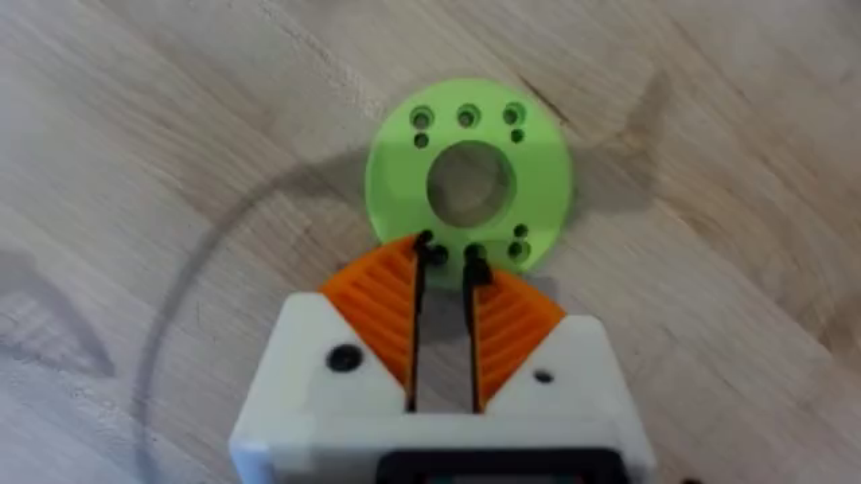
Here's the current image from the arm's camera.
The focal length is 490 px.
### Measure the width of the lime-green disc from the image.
In reality, the lime-green disc is 3.5 in wide.

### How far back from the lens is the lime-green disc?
The camera is separated from the lime-green disc by 8.1 in.

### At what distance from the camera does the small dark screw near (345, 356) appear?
The z-distance from the camera to the small dark screw near (345, 356) is 4.8 in.

